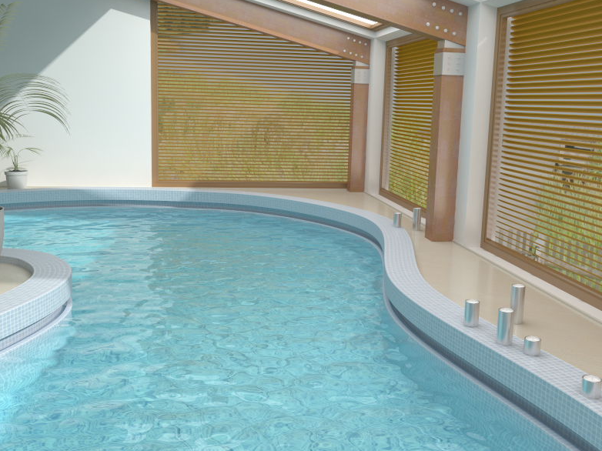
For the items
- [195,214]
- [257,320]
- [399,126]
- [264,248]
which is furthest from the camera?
[399,126]

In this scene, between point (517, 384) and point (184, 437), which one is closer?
point (184, 437)

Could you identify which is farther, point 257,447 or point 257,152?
point 257,152

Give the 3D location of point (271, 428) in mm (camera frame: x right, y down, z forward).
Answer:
(-188, 1290, 4372)

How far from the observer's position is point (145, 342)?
5.84m

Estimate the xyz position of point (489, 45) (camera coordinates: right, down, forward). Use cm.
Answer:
(233, -222, 838)

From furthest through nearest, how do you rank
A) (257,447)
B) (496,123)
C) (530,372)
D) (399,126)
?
(399,126) > (496,123) > (530,372) > (257,447)

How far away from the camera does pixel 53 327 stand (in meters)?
6.14

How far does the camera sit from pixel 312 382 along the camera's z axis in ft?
16.7

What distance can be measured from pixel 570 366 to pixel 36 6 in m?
11.7

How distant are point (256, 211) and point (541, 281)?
21.3 feet

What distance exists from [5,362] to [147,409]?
147 cm

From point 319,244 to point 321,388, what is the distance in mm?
5107

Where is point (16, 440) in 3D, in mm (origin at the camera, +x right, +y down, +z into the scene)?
(-1708, 1292, 4139)

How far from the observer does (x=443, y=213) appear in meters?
9.09

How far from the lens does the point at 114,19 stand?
13004 millimetres

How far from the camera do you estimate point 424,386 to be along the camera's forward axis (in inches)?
200

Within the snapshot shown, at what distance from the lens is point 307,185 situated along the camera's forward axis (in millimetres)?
14319

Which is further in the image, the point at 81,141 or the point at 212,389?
the point at 81,141

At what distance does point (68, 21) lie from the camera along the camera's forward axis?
12888 millimetres

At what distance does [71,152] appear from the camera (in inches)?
525

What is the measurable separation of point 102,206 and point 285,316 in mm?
7276

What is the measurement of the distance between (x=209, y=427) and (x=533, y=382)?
2.13 meters
